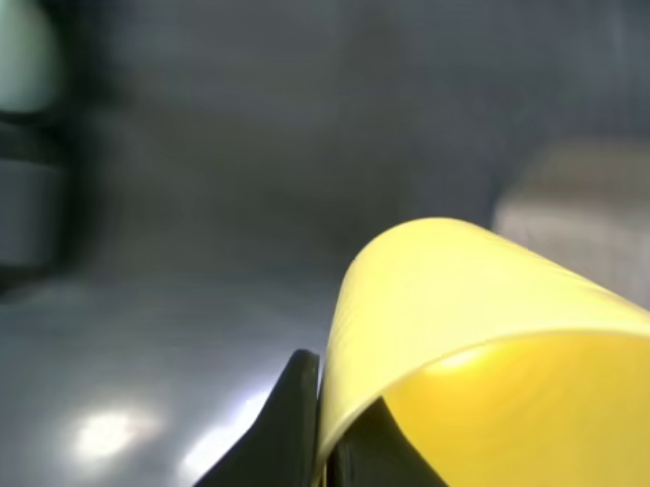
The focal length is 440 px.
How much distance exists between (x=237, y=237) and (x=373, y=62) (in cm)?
14.9

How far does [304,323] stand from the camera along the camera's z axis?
0.883ft

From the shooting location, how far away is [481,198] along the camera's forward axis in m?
0.30

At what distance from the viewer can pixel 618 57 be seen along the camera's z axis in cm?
32.7

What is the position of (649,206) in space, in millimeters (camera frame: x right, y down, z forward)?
(225, -26, 315)

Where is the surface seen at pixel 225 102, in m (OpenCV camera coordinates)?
(-0.064, -0.091, 0.280)

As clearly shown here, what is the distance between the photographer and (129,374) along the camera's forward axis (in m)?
0.25

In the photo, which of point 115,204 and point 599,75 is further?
point 599,75

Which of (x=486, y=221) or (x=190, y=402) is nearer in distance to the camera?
(x=190, y=402)

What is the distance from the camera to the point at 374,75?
0.30 metres

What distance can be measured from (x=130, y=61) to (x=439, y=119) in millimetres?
206

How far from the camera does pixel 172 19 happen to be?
28.1 centimetres

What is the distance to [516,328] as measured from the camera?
76 millimetres

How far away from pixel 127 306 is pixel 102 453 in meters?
0.09

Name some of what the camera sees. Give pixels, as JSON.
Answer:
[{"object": "yellow cup", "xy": [488, 365]}]

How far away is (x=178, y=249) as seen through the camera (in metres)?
0.26

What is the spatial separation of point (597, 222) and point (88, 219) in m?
0.33
